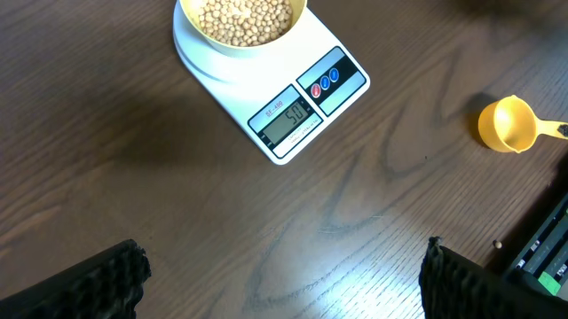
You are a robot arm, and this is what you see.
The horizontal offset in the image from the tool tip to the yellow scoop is 278 mm to the right.
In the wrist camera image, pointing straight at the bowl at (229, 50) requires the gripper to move up.
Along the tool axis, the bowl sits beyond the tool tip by 217 mm.
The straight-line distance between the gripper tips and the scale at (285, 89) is 252 mm.
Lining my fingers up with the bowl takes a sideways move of 53 mm to the left.
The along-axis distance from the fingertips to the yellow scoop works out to 264 mm.
